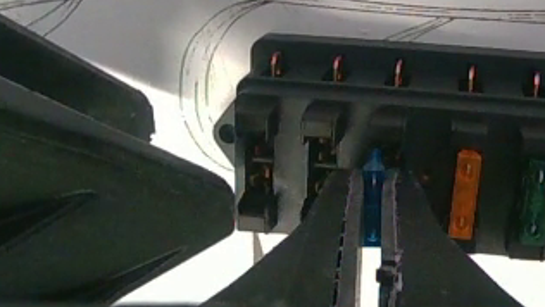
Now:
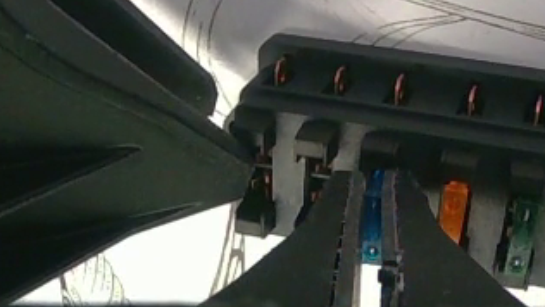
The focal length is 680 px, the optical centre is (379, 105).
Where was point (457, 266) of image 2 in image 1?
on the gripper
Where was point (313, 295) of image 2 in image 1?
on the gripper
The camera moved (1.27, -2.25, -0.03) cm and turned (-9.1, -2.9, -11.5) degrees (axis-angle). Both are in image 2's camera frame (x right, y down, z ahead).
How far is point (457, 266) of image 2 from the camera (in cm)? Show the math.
Same point in image 1: it moves with the camera, so can't triangulate
Estimated depth ≈ 9.1 cm
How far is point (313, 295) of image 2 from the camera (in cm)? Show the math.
Same point in image 1: it moves with the camera, so can't triangulate
Estimated depth ≈ 8.0 cm
